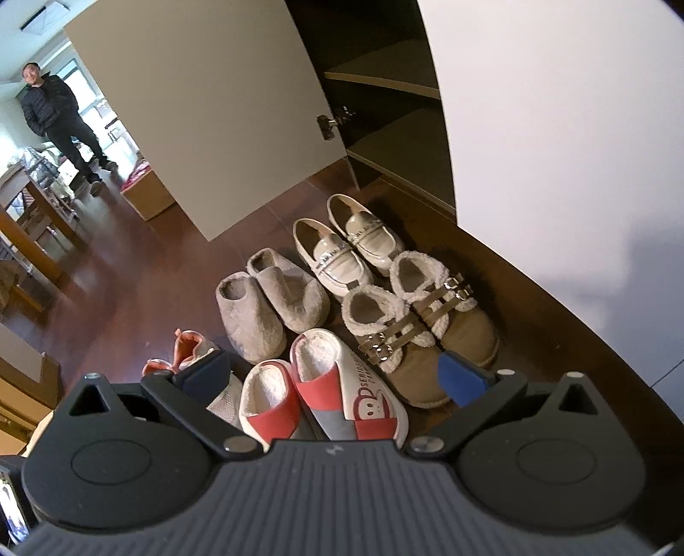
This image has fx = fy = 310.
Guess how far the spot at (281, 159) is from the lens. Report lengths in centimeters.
~68.0 centimeters
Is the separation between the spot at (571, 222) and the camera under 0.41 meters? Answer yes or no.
yes
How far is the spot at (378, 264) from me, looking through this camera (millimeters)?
~616 millimeters
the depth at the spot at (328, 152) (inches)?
~28.5 inches
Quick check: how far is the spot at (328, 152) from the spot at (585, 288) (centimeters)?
~61.7 centimeters
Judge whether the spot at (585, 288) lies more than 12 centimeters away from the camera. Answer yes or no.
yes
